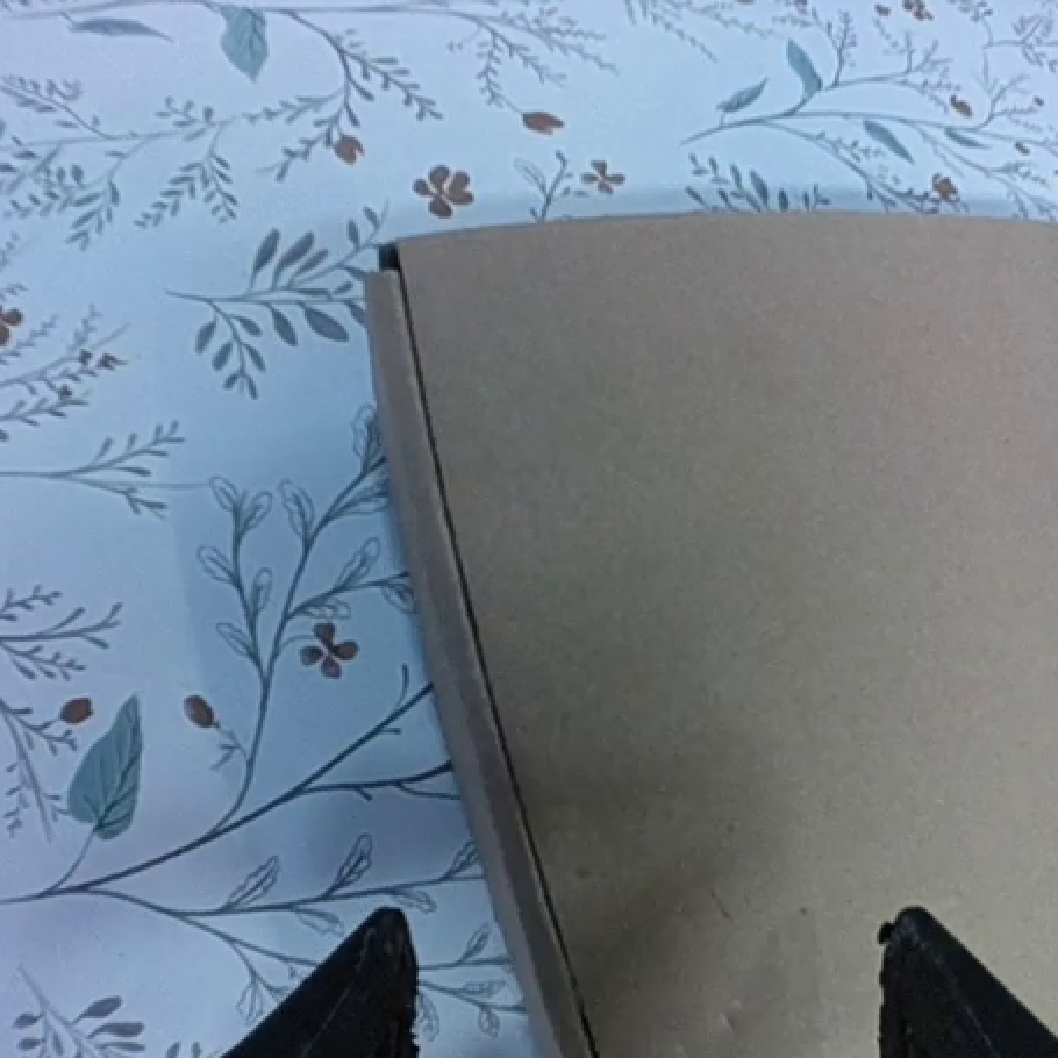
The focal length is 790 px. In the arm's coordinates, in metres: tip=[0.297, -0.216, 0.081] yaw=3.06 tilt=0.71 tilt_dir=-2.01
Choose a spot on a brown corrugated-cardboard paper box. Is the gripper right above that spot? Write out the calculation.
Brown corrugated-cardboard paper box: pixel (870, 570)
Where the gripper would land: (612, 922)
Gap right in the image ≈ 0.047 m
Gap up in the image ≈ 0.057 m
Image right, in the arm's axes = (cos(yaw), sin(yaw)) = (cos(3.06), sin(3.06)) = (-0.997, 0.082)
Image up, in the arm's axes = (-sin(yaw), cos(yaw)) = (-0.082, -0.997)
Move = gap right * image right + gap up * image up = 0.047 * (-0.997, 0.082) + 0.057 * (-0.082, -0.997) = (-0.052, -0.053) m
Goal = tip + move = (0.297, -0.216) + (-0.052, -0.053) = (0.245, -0.269) m
Distance to move = sqrt((-0.052)^2 + (-0.053)^2) = 0.074 m
Lined up (within 0.02 m)? 0.074 >= 0.02, so no
